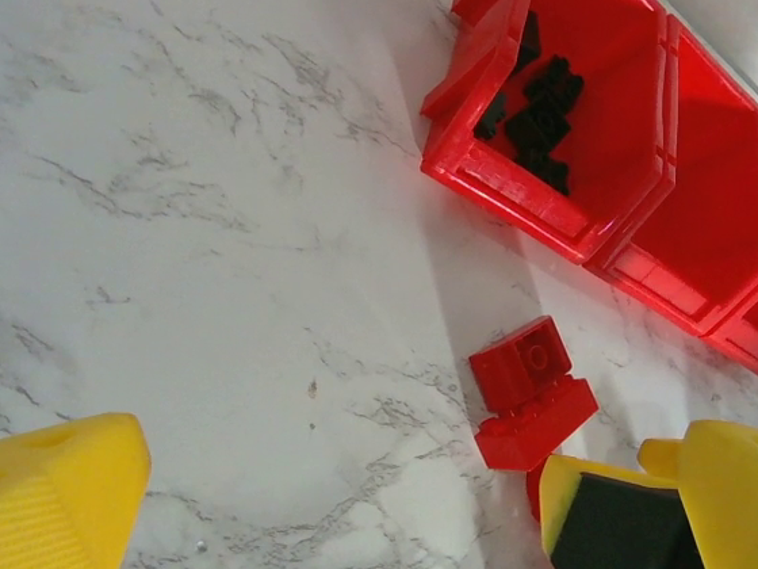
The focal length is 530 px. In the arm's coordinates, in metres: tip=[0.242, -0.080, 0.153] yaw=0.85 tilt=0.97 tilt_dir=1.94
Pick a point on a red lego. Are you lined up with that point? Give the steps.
Red lego: pixel (542, 404)
Spot straight below the gripper: (209, 442)
Error right in the image ≈ 0.159 m
Error up in the image ≈ 0.021 m
Image right, in the arm's axes = (cos(yaw), sin(yaw)) = (cos(0.85), sin(0.85)) = (0.660, 0.751)
Image up, in the arm's axes = (-sin(yaw), cos(yaw)) = (-0.751, 0.660)
Move = error right × image right + error up × image up = 0.159 × (0.660, 0.751) + 0.021 × (-0.751, 0.660) = (0.089, 0.133) m
New position = tip + move = (0.242, -0.080) + (0.089, 0.133) = (0.331, 0.053) m
Distance to move = √(0.089² + 0.133²) = 0.160 m
Lined up (within 0.02 m)? 0.160 ≥ 0.02, so no
